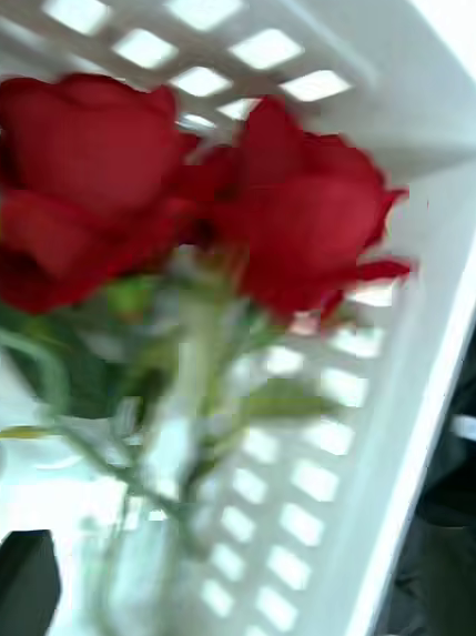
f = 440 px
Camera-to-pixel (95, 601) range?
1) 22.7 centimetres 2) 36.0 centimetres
1)
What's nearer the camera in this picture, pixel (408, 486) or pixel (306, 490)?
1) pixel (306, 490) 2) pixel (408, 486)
2)
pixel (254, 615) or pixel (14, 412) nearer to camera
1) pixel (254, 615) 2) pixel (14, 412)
2)
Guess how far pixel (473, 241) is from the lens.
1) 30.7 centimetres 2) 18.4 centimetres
2)
